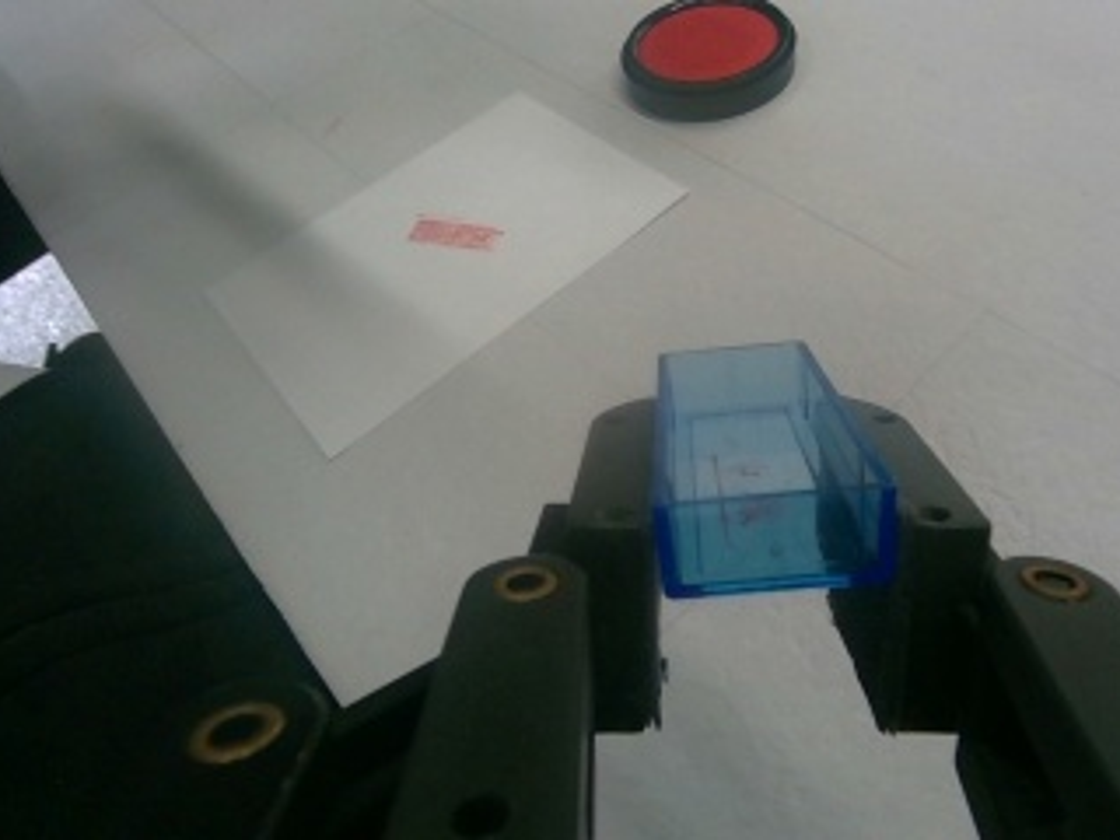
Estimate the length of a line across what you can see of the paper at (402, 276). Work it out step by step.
True size: about 14.5 cm
Edge pixels: (270, 374), (594, 136)
Size in pixels = sqrt((594 - 270)^2 + (374 - 136)^2) = 402 px
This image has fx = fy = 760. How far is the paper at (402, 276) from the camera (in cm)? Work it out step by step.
Depth = focal length * true size / size in pixels = 760 * 14.5 / 402 = 27.4 cm
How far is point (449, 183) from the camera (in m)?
0.290
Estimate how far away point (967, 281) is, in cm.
22.9
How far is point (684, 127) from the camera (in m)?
0.289
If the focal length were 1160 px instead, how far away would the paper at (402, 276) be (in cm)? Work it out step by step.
Depth = focal length * true size / size in pixels = 1160 * 14.5 / 402 = 41.8 cm
